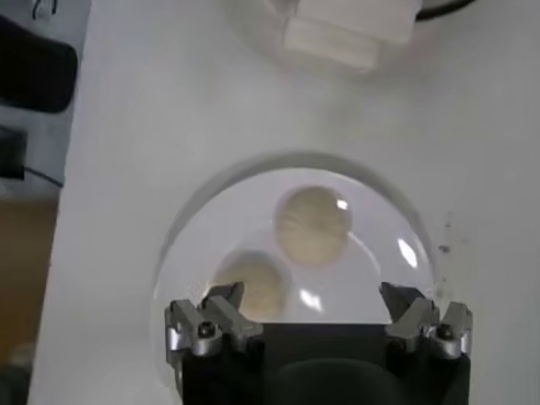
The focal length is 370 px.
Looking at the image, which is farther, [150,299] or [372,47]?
[150,299]

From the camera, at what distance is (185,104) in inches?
16.23

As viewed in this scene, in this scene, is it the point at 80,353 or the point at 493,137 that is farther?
the point at 493,137

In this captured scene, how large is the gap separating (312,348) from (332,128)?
319mm

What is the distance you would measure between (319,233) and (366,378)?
284 millimetres

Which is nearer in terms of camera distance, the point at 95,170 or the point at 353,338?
the point at 353,338

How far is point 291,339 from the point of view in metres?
0.15

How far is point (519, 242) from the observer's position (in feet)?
1.44

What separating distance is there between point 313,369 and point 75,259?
1.129 ft

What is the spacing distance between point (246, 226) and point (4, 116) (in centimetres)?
81.9

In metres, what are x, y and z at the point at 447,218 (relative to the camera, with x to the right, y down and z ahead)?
(0.216, 0.019, 0.429)

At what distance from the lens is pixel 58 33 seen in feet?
3.00

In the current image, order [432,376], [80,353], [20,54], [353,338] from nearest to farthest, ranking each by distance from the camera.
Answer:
[432,376] < [353,338] < [80,353] < [20,54]

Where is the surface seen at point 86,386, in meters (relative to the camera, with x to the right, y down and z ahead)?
(-0.190, 0.191, 0.389)

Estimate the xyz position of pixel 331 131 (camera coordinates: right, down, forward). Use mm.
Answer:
(72, -83, 422)

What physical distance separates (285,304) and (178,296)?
4.53 inches

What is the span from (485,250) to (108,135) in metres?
0.46

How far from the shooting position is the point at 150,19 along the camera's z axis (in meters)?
0.41

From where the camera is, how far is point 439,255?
0.42 metres

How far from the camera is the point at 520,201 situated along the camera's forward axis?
0.44 m

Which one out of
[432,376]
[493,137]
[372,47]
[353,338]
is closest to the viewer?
[432,376]

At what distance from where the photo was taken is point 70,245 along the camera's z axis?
39.7 cm

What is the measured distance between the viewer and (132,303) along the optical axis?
0.40 metres
